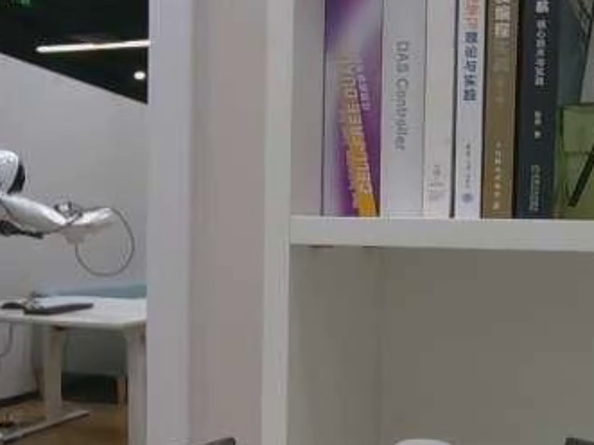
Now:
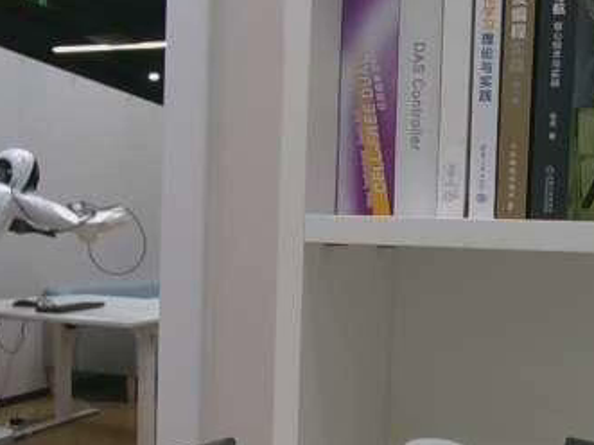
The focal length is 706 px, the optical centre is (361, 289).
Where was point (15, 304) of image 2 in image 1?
[2, 306]
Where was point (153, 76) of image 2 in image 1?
[139, 75]
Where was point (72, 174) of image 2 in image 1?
[59, 175]
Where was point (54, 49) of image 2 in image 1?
[39, 48]
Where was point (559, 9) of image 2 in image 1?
[542, 7]
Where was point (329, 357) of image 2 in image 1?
[317, 359]
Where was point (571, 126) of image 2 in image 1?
[556, 124]
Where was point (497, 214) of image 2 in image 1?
[483, 213]
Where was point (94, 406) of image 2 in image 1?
[84, 408]
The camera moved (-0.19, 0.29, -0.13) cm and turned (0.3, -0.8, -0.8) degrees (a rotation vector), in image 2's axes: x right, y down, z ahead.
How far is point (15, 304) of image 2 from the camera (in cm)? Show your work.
In image 1: (2, 306)
Lens distortion: small
Corrected for the turn = (2, 306) rotated by (-0.3, 0.8, 0.8) degrees = (14, 305)
Shift in x = 14 - 15 = -1 px, too small to triangulate
Depth ≈ 337.8 cm
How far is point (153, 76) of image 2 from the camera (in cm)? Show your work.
In image 1: (139, 75)
Lens distortion: small
Corrected for the turn = (139, 75) rotated by (-0.3, 0.8, 0.8) degrees = (153, 77)
Shift in y = 77 - 76 = 1 px, too small to triangulate
Depth ≈ 610.0 cm
